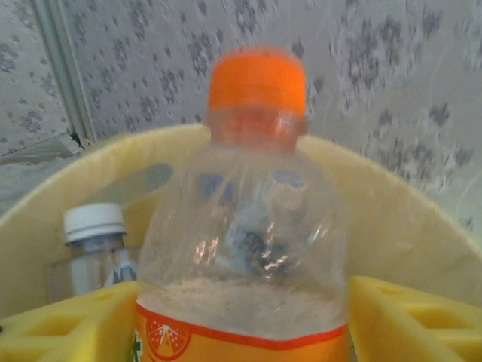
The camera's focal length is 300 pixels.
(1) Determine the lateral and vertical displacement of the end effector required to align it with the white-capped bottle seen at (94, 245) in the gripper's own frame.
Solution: 8.5cm to the left, 3.3cm down
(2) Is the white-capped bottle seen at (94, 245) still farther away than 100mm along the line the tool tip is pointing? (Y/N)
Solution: N
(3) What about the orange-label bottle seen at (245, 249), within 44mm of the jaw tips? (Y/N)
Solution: Y
